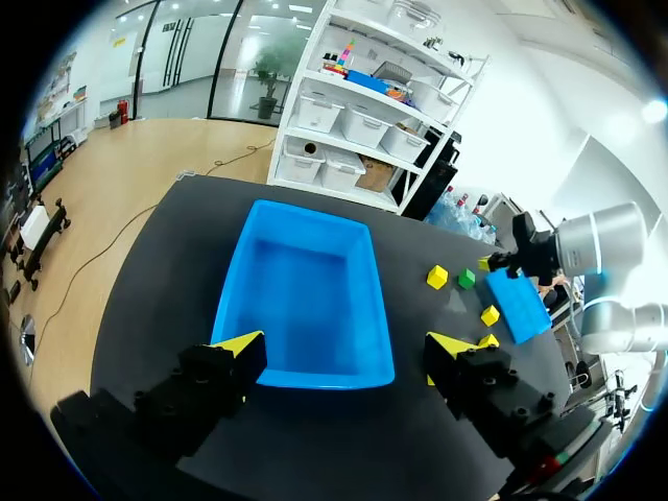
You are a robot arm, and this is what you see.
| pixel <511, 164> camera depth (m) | 2.13 |
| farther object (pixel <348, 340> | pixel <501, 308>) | pixel <501, 308> |
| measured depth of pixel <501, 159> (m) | 2.08 |
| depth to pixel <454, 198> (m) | 1.96 |
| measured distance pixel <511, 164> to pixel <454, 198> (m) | 1.33 |
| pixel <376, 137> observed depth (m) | 1.36 |
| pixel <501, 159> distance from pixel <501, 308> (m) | 2.66 |
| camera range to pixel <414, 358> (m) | 0.29 |
